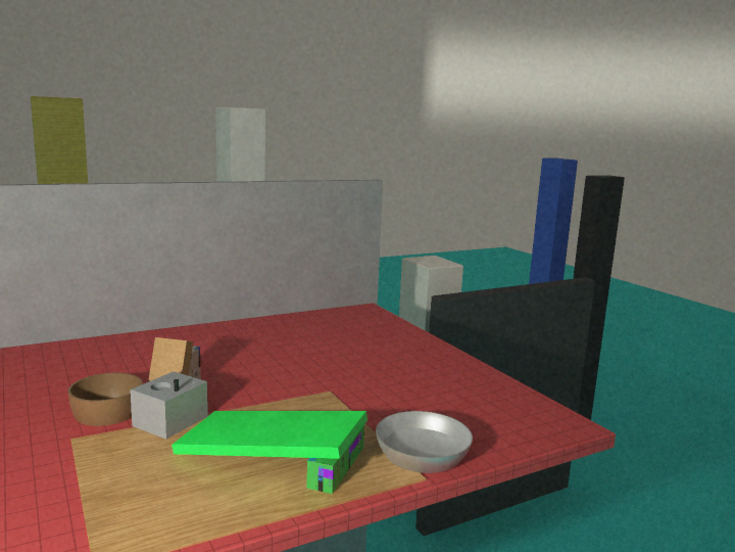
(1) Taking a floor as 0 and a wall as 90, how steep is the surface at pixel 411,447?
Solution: ~0 degrees.
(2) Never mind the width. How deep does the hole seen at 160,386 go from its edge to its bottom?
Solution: ~0.008 m.
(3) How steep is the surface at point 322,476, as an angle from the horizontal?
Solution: ~90 degrees.
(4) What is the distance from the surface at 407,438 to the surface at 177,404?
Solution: ~0.355 m.
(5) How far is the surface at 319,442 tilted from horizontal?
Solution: ~11 degrees.
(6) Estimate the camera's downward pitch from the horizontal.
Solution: ~14 degrees.
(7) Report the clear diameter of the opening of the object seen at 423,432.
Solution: ~0.139 m.
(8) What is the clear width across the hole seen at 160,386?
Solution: ~0.031 m.
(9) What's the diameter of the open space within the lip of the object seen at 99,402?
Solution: ~0.104 m.
